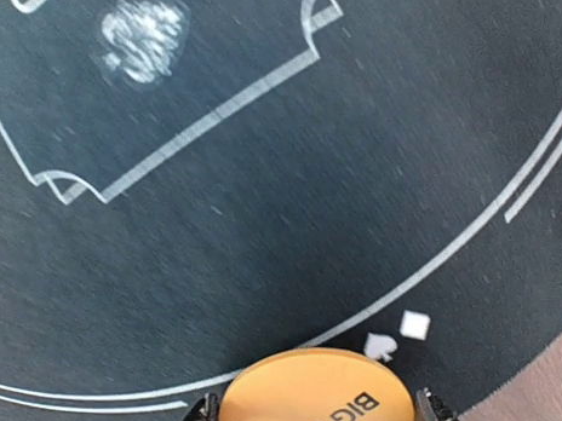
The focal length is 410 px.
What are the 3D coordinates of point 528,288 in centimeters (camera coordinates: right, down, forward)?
(6.6, 2.2, 9.6)

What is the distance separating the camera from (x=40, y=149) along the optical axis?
0.287 feet

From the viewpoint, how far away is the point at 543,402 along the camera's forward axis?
109mm

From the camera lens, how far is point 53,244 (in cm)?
9.4

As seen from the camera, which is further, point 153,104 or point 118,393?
point 118,393

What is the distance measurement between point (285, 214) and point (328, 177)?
1.3cm

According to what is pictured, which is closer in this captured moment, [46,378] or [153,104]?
[153,104]

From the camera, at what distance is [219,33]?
0.08m

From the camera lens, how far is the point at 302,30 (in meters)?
0.08

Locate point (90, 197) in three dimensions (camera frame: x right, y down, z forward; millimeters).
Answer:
(-45, -3, 90)

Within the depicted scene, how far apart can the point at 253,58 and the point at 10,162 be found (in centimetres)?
6.6

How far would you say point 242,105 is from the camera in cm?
8.5

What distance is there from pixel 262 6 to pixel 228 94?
0.80 inches

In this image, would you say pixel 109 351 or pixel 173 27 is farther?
pixel 109 351

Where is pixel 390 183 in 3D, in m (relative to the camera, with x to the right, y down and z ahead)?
(0.024, -0.006, 0.089)

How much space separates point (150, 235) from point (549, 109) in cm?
10.1

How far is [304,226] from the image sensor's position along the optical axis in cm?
9.2

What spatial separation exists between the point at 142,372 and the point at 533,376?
0.12 metres

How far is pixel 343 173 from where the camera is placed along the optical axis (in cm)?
8.8

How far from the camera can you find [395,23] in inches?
3.13
